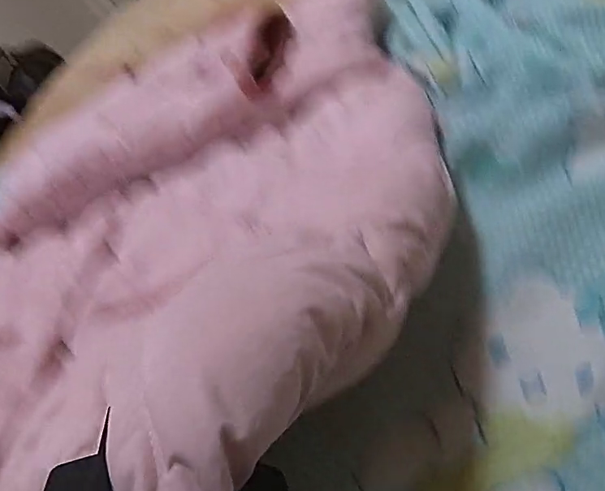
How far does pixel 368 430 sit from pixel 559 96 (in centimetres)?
21.8

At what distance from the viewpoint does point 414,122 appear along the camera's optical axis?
0.933 feet

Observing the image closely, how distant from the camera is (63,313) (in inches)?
13.52

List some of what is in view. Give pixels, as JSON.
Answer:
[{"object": "jacket", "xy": [194, 255]}]

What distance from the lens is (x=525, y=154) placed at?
26.1 centimetres

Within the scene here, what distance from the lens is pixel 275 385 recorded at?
3.94 inches

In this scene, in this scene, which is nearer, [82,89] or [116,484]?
[116,484]

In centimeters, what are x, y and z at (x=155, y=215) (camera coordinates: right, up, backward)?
(-11.5, 2.5, -38.1)

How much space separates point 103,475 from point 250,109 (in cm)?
34.3

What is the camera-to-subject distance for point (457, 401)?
7.59 inches

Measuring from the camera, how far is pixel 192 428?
8.4 cm

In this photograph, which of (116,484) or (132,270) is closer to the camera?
(116,484)

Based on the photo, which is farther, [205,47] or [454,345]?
[205,47]

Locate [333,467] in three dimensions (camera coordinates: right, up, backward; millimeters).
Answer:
(17, -92, -198)

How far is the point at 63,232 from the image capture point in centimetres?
46.3

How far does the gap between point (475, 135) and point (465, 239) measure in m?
0.073

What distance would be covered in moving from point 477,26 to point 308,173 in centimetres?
22.0

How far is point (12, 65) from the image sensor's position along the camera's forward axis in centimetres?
207.7
